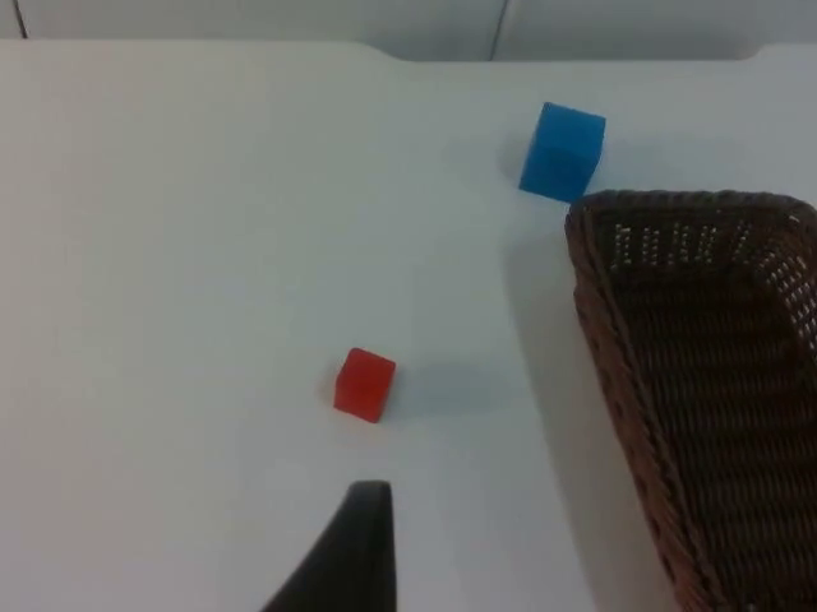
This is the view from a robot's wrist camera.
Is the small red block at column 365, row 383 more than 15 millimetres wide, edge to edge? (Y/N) Y
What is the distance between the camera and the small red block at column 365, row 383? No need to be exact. about 45 centimetres
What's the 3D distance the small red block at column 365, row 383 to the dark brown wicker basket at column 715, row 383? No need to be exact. about 23 centimetres
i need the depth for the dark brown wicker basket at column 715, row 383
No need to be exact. about 51 centimetres
